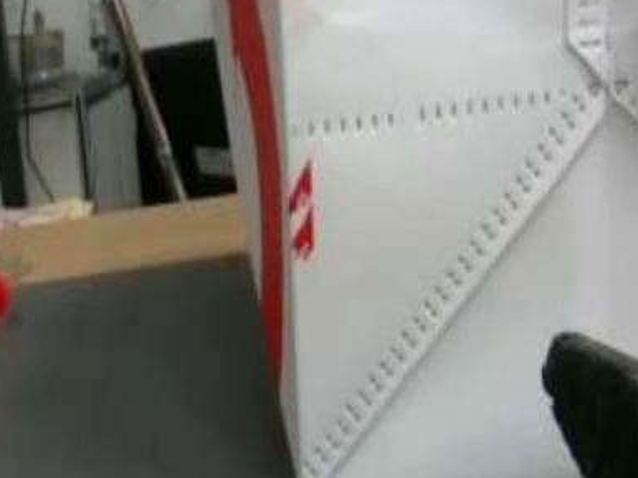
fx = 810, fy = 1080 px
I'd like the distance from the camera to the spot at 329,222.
25.4 centimetres, roughly.
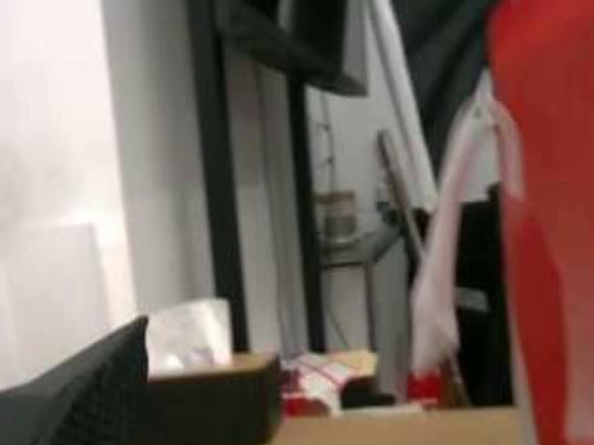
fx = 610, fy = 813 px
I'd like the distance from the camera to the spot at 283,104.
144.4 centimetres, roughly.
